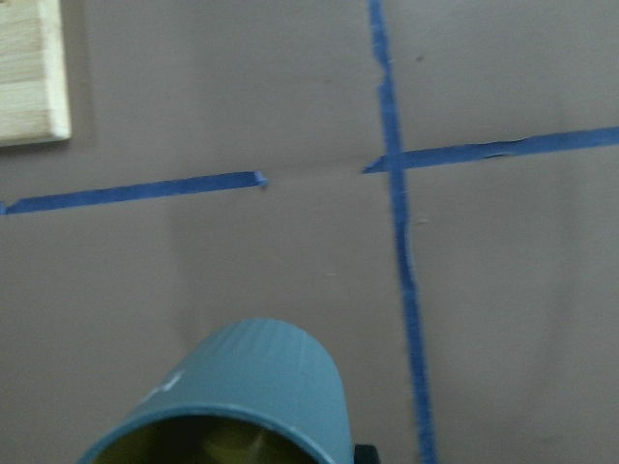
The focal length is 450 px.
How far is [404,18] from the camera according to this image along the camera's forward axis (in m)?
0.260

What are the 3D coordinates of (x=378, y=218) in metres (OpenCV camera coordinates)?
(0.041, -0.007, 0.269)

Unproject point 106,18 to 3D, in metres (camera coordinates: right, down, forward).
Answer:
(-0.132, -0.137, 0.289)

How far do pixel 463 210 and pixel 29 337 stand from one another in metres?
0.303

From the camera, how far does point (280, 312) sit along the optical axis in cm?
28.1

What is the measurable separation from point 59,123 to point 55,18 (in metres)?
0.068

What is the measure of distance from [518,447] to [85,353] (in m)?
0.283

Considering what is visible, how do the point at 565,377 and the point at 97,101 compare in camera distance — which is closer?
the point at 565,377

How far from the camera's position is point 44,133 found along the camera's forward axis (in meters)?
0.291

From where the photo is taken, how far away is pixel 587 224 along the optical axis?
251 mm

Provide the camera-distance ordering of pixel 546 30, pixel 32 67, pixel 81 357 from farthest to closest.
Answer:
pixel 81 357 → pixel 32 67 → pixel 546 30

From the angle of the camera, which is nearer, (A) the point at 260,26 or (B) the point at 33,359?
(A) the point at 260,26

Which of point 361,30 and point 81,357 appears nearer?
point 361,30

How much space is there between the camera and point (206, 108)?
11.10 inches

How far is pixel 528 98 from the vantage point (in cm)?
25.2

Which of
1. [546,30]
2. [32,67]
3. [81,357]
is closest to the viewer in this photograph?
[546,30]

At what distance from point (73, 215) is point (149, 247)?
0.193ft

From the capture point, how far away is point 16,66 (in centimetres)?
28.4

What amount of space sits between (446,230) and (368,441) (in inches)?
5.43

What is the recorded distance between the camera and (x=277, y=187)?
278mm

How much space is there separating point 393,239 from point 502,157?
0.078 metres

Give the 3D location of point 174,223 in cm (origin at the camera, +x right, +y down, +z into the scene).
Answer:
(-8.8, -0.4, 28.9)

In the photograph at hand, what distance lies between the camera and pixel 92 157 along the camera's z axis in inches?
11.65
